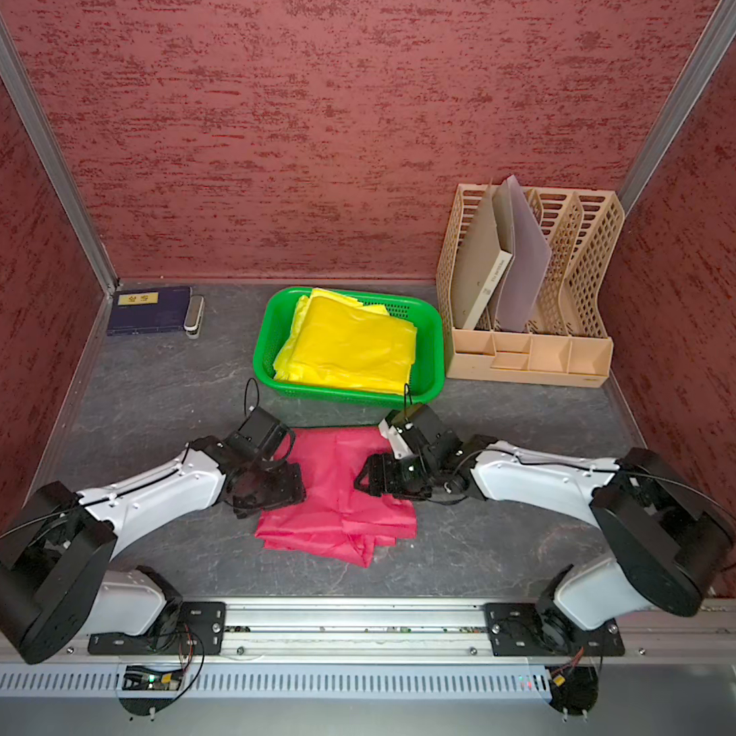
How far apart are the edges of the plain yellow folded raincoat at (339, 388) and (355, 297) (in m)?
0.221
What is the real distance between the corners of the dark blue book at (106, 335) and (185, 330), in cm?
18.1
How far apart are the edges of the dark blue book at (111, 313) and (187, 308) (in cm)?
18.5
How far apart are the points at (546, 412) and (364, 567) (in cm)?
49.6
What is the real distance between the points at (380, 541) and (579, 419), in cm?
49.4
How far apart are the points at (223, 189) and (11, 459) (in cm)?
66.6
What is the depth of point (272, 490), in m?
0.770
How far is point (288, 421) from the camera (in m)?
0.988
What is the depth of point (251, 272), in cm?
124.7
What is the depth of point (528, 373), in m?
1.014
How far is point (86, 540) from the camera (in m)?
0.431
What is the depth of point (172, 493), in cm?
53.9
